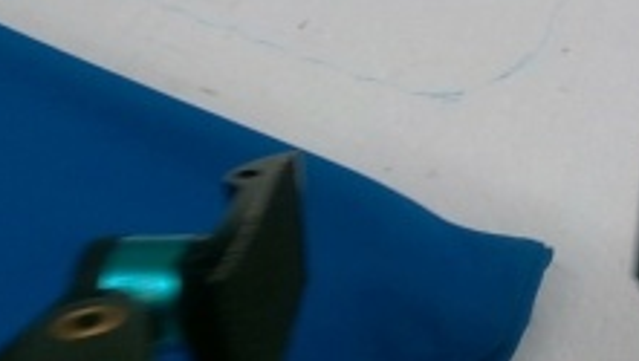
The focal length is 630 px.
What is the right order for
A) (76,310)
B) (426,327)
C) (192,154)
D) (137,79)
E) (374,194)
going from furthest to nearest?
(137,79) → (192,154) → (374,194) → (426,327) → (76,310)

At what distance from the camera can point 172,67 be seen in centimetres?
21.6

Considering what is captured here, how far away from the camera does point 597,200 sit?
0.517 ft

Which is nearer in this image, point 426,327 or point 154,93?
point 426,327

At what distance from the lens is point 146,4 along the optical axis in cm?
23.7

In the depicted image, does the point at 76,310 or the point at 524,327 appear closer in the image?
the point at 76,310

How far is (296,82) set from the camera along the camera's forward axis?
0.20m

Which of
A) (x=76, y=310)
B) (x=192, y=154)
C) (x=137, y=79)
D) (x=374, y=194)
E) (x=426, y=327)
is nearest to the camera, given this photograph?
(x=76, y=310)

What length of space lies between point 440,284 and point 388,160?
45 millimetres

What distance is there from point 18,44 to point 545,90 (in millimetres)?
175

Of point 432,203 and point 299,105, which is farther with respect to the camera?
point 299,105

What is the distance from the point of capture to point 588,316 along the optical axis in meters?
0.14

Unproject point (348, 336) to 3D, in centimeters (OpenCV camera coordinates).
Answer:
(0.7, 3.6, 14.6)

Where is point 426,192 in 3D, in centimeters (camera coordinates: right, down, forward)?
(3.0, 0.3, 17.0)

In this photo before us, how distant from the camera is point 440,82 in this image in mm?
191

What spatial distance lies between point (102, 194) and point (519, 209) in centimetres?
11.5

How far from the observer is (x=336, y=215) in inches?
6.43

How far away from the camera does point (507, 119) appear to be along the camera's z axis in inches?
7.00

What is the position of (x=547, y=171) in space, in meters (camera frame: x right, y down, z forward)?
(0.063, -0.002, 0.166)

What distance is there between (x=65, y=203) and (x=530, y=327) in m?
0.13

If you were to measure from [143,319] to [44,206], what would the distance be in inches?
5.08

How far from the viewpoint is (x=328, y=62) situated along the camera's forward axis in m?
0.20

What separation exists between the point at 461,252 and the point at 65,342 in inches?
4.03
